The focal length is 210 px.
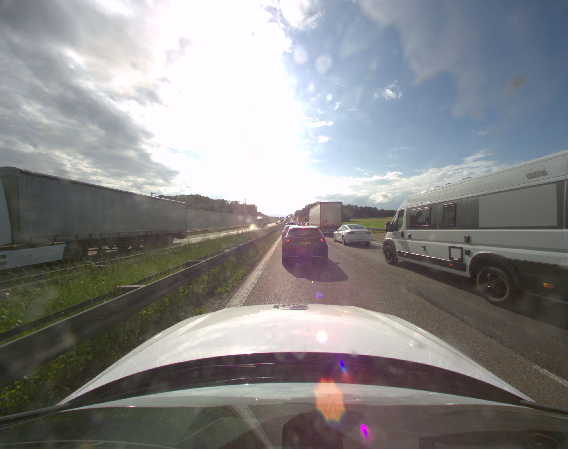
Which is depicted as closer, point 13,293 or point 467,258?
point 13,293

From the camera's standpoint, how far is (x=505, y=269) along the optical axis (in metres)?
3.66

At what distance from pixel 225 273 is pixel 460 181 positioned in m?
6.32

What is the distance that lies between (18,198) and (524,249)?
15.3m

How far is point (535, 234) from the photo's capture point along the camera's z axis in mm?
3191

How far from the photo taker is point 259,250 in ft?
34.8

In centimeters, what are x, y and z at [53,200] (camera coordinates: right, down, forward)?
(-1066, -100, 967)

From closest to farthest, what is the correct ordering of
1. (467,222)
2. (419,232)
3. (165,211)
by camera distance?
(467,222), (419,232), (165,211)

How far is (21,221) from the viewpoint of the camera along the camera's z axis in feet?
27.6

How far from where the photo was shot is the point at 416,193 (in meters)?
6.32

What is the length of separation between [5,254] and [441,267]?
14520 mm

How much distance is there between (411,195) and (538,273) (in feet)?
12.5

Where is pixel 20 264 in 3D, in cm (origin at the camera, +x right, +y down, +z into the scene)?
(-1051, 160, 835)

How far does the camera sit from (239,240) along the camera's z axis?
9.19 m

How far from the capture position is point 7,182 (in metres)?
8.12

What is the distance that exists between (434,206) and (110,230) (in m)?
16.0

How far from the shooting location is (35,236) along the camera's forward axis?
888 cm

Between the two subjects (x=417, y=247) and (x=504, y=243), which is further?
(x=417, y=247)

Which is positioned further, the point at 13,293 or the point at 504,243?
the point at 504,243

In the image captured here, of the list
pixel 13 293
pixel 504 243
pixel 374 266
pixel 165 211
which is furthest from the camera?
pixel 165 211

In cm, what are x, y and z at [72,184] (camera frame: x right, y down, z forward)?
(-1057, -186, 1042)

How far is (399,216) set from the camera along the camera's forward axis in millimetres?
7161

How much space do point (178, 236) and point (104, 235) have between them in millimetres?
8298
